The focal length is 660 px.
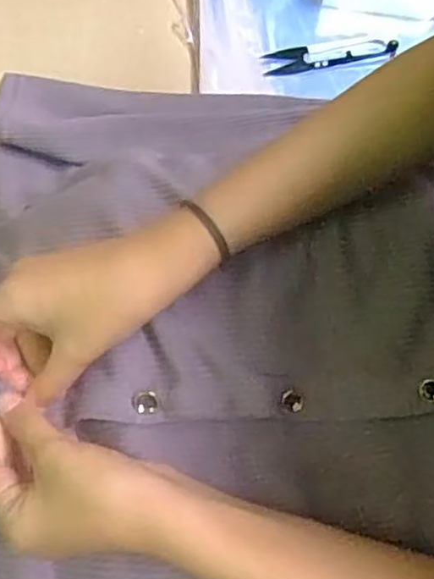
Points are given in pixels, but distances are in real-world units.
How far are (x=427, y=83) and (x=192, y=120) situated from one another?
0.254 meters

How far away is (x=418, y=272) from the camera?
381mm

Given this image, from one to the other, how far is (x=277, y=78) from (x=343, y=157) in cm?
26.6

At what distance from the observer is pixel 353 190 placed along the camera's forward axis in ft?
1.170

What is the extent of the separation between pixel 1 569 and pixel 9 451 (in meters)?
0.060

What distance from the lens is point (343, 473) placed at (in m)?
0.356

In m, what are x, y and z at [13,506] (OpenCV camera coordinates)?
(-0.095, 0.101, 0.318)

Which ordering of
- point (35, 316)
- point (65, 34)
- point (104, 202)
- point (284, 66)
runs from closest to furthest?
point (35, 316) < point (104, 202) < point (284, 66) < point (65, 34)

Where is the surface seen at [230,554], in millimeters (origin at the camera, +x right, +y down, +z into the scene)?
(6, 110, 282)

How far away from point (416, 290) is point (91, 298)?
18.5cm

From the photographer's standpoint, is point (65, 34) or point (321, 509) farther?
point (65, 34)

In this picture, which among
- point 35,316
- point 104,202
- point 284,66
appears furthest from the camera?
point 284,66

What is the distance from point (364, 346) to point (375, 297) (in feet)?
0.099

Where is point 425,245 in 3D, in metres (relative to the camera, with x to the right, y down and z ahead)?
(0.123, -0.027, 0.385)

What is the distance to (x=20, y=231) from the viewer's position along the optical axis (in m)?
0.407

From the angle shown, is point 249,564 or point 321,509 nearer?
point 249,564

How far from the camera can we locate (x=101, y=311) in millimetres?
323

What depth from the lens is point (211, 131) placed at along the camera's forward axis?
1.800ft

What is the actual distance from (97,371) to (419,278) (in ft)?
0.619

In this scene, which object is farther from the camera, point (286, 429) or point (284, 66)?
point (284, 66)

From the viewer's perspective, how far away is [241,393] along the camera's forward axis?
35.6 cm

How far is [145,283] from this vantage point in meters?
0.326

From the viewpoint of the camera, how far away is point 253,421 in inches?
13.84
